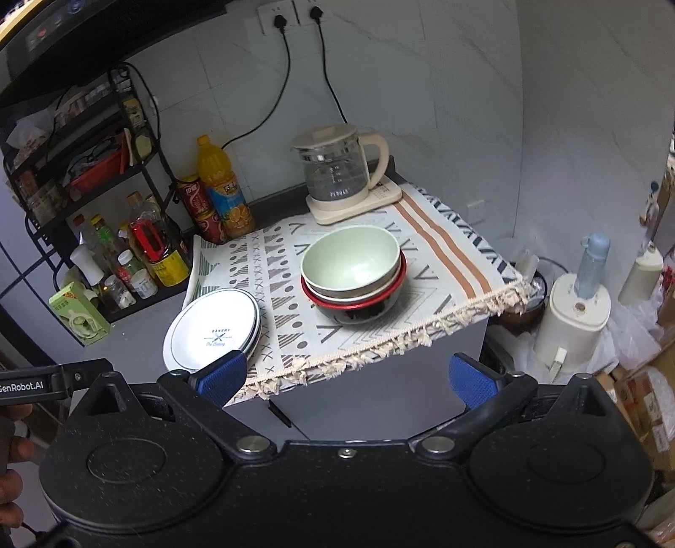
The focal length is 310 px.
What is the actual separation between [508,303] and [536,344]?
19.34 inches

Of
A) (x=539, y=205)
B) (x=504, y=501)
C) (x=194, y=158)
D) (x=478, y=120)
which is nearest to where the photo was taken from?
(x=504, y=501)

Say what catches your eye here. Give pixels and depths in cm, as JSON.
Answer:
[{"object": "white appliance", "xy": [578, 312], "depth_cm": 67.6}]

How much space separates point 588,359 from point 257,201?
3.575 feet

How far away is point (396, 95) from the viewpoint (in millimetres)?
755

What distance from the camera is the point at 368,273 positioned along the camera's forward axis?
1.744ft

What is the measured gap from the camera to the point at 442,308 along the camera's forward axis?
19.62 inches

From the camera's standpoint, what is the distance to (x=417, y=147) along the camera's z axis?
873mm

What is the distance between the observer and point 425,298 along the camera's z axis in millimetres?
514

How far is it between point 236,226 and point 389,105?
525 mm

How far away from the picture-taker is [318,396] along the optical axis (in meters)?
0.585

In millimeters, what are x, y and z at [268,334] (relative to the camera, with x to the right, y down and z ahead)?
(-136, 96, 524)

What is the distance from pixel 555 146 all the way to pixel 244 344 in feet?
3.557

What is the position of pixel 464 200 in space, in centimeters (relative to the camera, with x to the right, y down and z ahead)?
(42.5, -28.3, 105.7)

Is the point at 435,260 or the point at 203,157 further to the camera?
the point at 203,157

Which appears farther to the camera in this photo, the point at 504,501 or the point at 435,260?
the point at 435,260

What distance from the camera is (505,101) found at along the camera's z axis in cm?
84.6

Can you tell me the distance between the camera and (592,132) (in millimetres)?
640
